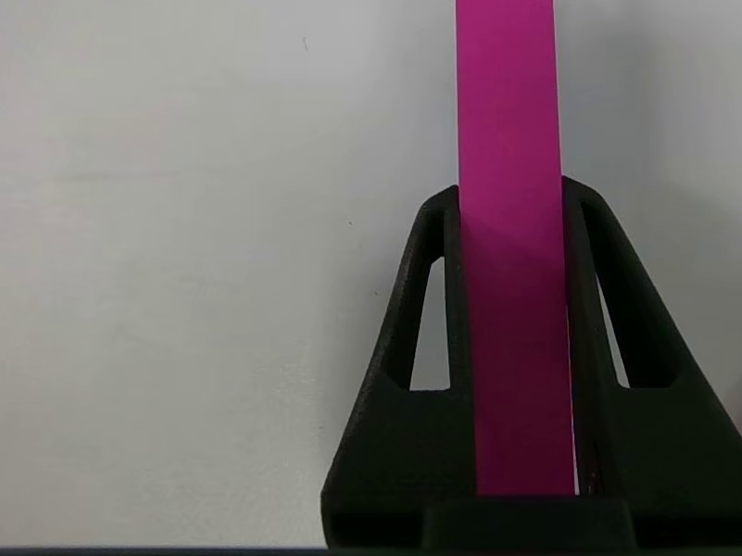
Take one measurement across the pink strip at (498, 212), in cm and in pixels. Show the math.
Physical size ≈ 2.1 cm
Edge pixels: (458, 215), (562, 209)
Apparent size = √((562 − 458)² + (215 − 209)²) = 104 px
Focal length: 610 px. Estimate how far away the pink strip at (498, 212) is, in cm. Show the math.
Depth = focal length × physical size ÷ apparent size = 610 × 2.1 ÷ 104 = 12.3 cm
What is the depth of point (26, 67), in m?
0.168
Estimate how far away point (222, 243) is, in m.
0.153
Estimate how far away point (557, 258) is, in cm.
11.8
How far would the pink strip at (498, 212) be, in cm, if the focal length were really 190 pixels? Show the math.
Depth = focal length × physical size ÷ apparent size = 190 × 2.1 ÷ 104 = 3.8 cm
